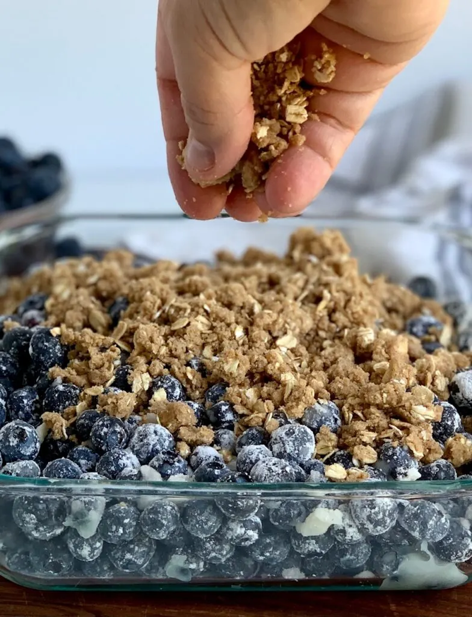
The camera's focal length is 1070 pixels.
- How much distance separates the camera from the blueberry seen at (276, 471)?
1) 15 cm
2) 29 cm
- 2
